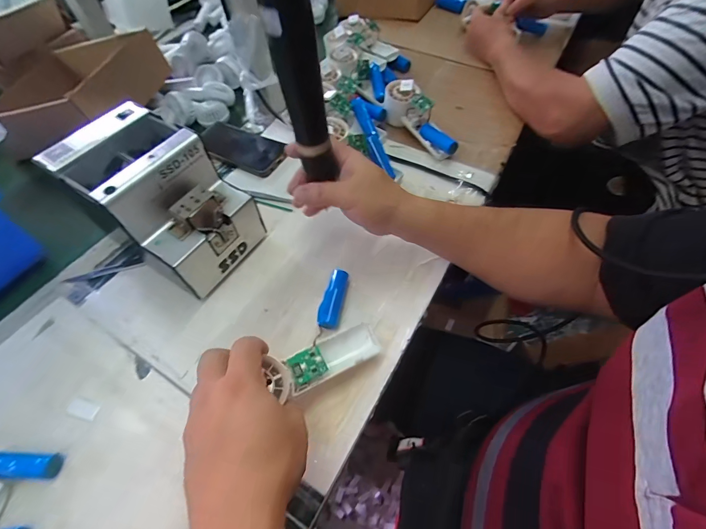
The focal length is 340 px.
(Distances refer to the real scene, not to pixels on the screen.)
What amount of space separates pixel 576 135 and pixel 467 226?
1.018ft

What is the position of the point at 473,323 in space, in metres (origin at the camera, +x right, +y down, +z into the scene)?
(0.315, 0.153, 0.880)

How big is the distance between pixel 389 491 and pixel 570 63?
1.111m

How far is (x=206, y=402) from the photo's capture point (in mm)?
252

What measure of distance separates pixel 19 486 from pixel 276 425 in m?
0.281

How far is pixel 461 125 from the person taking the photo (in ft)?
1.881

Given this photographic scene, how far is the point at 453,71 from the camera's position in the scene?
674 mm

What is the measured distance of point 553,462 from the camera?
28.0 cm

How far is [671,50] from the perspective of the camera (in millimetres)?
418

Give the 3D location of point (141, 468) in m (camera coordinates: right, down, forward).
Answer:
(-0.203, 0.196, 0.325)

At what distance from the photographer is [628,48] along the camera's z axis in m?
0.452

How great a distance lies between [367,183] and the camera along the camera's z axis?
356mm

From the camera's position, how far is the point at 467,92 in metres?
0.621

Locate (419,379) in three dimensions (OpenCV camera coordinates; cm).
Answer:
(12.2, 21.3, 62.2)

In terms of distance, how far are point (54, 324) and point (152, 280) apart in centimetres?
11.9

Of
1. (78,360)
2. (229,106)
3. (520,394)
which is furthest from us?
(229,106)

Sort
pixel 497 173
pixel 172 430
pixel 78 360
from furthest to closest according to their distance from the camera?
pixel 497 173
pixel 78 360
pixel 172 430

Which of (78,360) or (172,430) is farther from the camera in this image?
(78,360)

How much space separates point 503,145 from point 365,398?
0.451m

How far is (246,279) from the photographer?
0.427 m

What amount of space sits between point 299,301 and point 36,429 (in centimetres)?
29.2

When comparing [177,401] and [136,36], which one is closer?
[177,401]

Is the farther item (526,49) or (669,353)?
(526,49)
